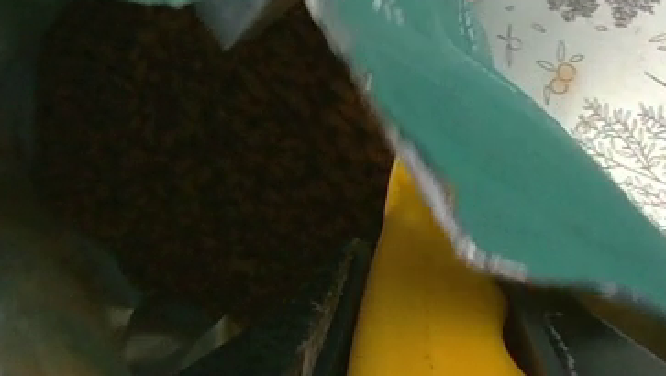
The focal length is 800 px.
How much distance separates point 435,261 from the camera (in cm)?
12.1

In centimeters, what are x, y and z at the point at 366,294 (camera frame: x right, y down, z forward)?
(0.5, 1.5, 11.4)

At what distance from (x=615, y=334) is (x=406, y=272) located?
0.034 metres

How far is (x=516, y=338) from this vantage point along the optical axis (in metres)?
0.102

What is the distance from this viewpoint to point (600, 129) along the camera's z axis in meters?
0.391

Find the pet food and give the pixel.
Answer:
[202, 149]

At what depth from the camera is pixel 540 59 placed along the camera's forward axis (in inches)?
15.92

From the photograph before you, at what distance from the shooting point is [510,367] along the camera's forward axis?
93mm

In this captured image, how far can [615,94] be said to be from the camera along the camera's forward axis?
0.386 metres

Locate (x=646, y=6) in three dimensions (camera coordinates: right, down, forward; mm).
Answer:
(156, -90, 375)

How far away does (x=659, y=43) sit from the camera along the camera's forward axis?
0.374 meters

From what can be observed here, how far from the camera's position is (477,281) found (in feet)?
0.375
